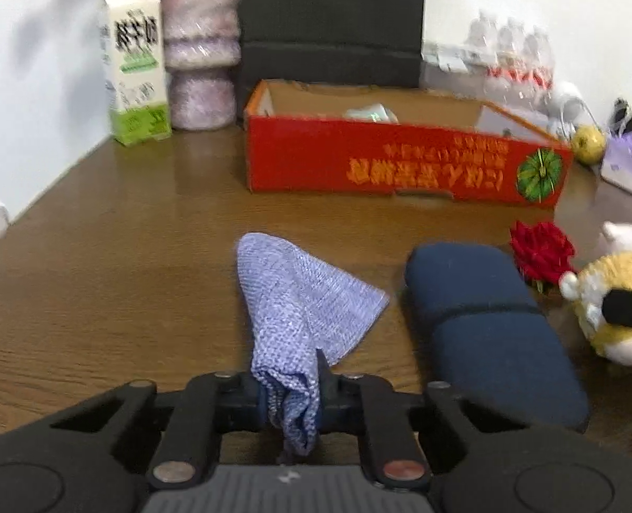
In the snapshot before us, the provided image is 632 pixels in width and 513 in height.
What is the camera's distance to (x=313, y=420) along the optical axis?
108 mm

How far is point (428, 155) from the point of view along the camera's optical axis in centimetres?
33.1

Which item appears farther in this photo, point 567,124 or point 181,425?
point 567,124

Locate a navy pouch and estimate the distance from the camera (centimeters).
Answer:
[487, 326], 16.2 centimeters

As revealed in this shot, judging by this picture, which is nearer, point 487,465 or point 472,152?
point 487,465

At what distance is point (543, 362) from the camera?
14.7 cm

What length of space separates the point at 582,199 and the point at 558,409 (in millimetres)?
392

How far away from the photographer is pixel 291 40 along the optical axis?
483 mm

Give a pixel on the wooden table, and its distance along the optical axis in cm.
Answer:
(109, 279), 22.9 cm

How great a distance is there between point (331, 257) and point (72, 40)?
2.070ft

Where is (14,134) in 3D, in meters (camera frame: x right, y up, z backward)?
(-0.597, 0.248, -0.584)

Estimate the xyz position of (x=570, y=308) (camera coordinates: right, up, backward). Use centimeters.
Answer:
(17.5, -3.4, -22.6)

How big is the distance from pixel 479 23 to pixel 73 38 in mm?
717

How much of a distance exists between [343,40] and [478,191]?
296 millimetres

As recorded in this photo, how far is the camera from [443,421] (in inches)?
3.12

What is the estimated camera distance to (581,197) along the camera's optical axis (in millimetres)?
413

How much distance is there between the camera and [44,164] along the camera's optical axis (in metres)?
0.628

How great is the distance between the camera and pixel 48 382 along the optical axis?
0.155 m

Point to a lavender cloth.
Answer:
(303, 300)
